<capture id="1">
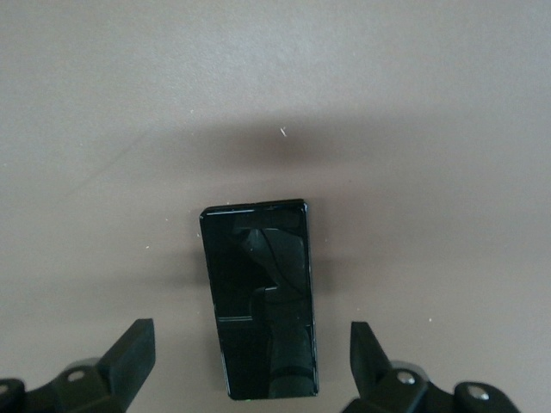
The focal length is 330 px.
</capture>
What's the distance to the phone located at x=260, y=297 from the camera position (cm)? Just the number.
23.4
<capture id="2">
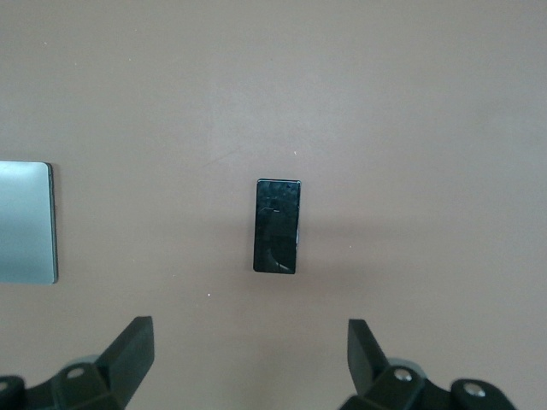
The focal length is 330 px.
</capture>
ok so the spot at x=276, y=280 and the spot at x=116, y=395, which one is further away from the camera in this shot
spot at x=276, y=280
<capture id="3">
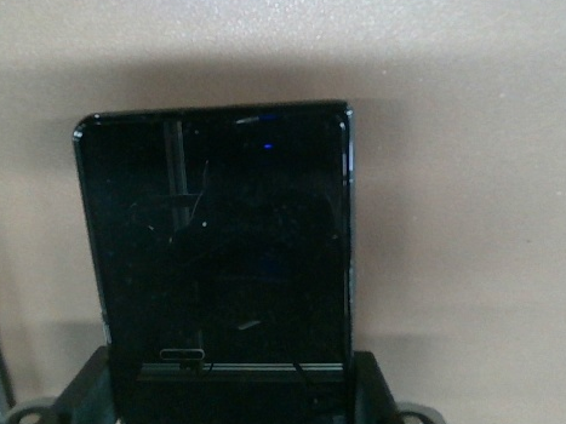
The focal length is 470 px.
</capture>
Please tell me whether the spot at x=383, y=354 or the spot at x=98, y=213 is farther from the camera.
spot at x=383, y=354
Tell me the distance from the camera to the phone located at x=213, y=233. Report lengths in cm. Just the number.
12.3
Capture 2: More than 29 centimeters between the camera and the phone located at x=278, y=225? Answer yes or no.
Yes.
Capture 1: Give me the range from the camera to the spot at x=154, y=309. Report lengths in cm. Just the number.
24.9
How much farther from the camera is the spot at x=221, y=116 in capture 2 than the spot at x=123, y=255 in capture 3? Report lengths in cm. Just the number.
41.4
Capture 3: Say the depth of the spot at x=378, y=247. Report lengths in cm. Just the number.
14.3
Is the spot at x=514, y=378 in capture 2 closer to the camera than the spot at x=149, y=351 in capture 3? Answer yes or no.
No.
